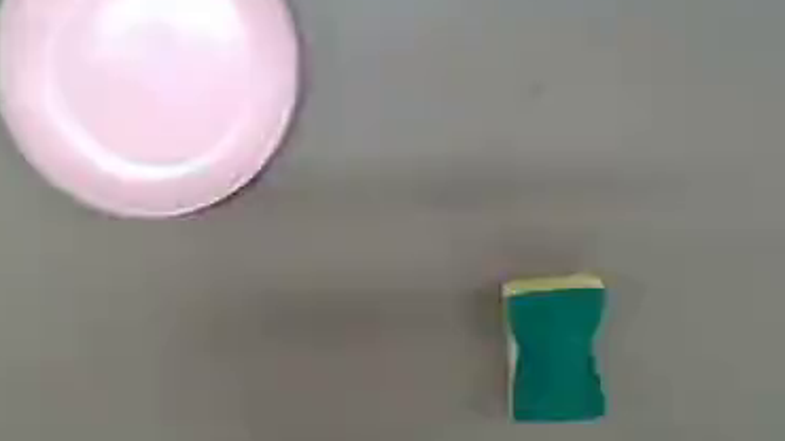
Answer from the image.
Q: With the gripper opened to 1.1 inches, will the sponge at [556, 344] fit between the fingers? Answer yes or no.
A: no
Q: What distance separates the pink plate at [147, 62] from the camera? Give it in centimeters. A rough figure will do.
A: 56 centimeters
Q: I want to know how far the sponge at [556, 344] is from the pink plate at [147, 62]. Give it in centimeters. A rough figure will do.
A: 34 centimeters
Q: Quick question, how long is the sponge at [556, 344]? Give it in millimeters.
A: 105 millimeters
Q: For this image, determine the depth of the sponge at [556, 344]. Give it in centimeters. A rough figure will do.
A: 58 centimeters
